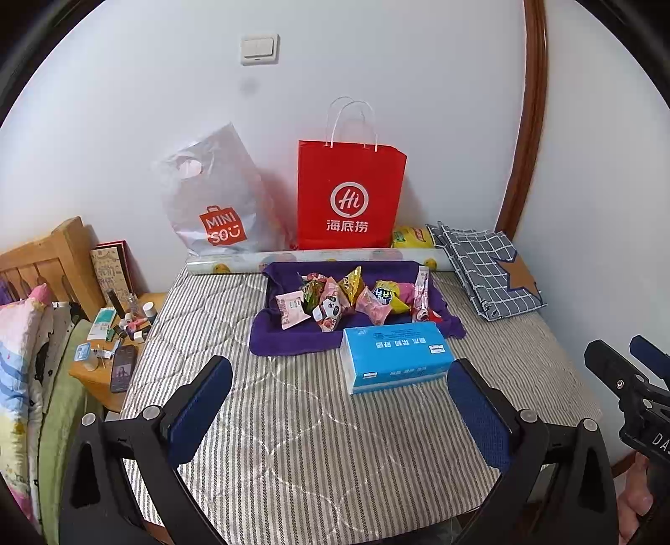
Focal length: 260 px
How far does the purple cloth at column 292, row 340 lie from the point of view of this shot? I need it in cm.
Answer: Depth: 38.9cm.
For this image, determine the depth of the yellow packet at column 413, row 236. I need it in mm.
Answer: It's roughly 684mm from the lens.
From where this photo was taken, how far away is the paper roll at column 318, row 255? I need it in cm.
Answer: Maybe 56.4cm.
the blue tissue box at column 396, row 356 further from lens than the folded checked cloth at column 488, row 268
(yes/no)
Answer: No
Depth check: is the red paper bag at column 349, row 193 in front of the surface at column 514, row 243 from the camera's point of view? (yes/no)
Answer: Yes
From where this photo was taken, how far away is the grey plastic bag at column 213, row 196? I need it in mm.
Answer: It's 451mm away.
